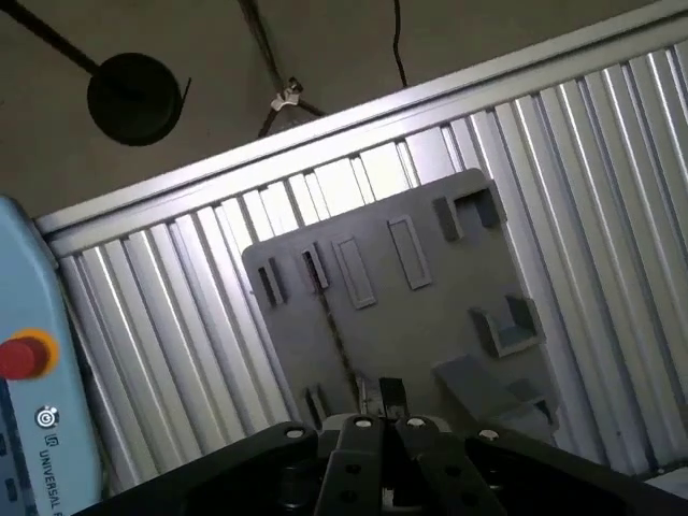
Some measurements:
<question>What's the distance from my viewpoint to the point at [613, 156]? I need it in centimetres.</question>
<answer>I'd estimate 35.1 cm.</answer>
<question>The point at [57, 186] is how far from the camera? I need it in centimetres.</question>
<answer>The point at [57, 186] sits about 113.0 cm away.</answer>
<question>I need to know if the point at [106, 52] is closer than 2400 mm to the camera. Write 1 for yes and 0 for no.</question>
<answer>1</answer>
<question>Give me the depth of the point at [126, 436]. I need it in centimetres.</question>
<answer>The point at [126, 436] sits about 34.9 cm away.</answer>
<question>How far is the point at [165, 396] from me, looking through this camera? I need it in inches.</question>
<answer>Depth: 13.7 in.</answer>
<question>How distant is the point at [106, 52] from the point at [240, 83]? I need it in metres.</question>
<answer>Approximately 0.363 m.</answer>
